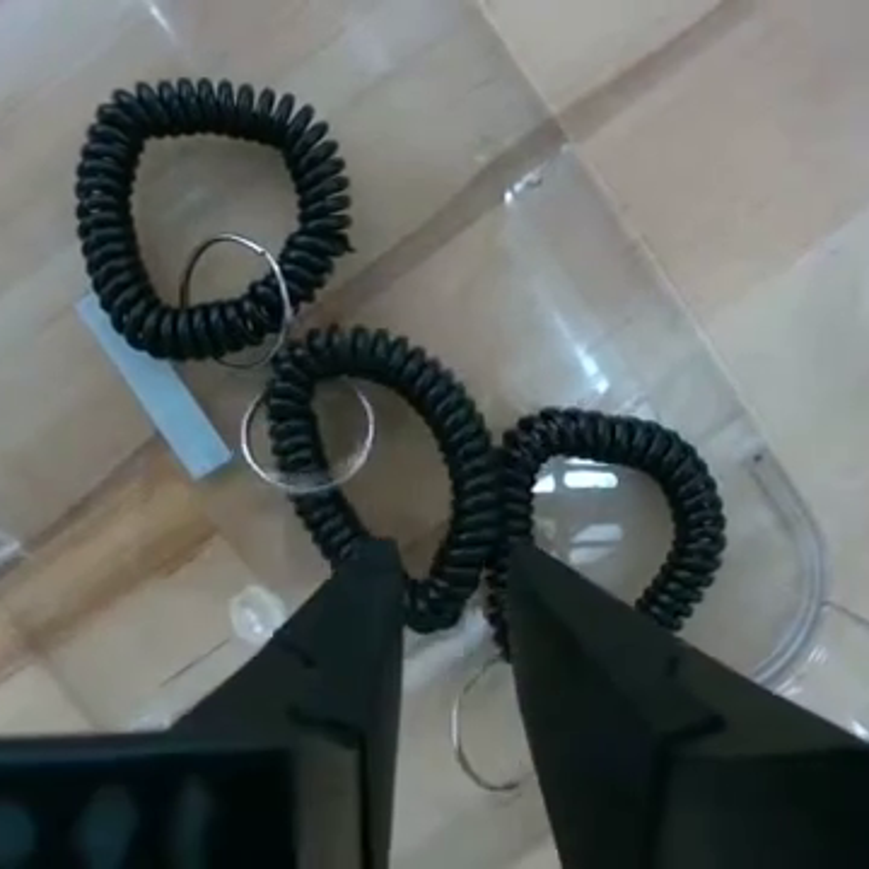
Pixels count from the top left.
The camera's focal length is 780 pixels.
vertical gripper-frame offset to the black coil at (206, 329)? 1 inch up relative to the gripper axis.
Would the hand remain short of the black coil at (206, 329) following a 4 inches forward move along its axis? No
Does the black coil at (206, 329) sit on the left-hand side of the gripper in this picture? Yes
